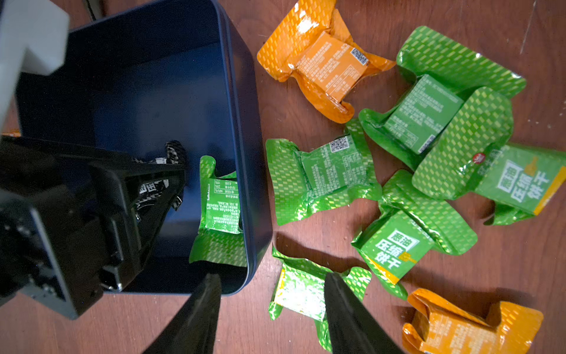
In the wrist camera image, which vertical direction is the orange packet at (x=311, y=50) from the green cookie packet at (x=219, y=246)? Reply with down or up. up
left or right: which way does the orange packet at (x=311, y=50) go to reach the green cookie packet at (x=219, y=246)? left
